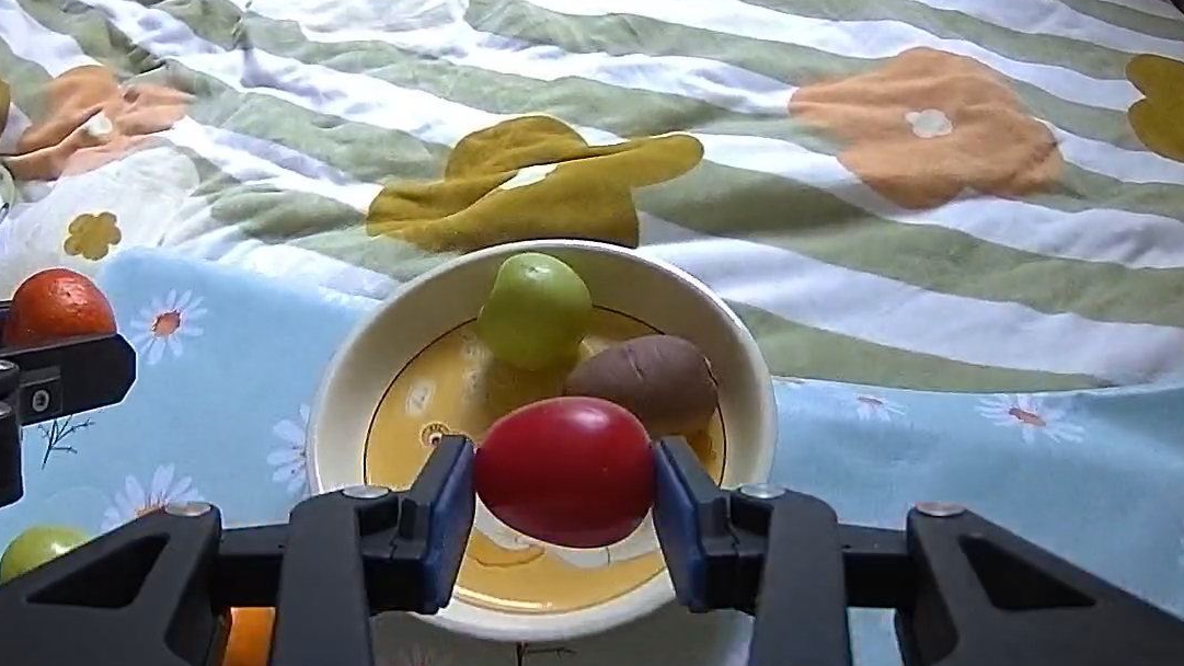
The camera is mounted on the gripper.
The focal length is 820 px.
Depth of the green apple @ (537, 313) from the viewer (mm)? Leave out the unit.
361
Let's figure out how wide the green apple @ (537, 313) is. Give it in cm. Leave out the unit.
5
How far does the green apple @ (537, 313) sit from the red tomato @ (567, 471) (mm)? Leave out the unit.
230
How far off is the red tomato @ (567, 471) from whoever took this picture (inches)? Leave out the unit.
5
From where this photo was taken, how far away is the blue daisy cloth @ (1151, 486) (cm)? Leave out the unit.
30
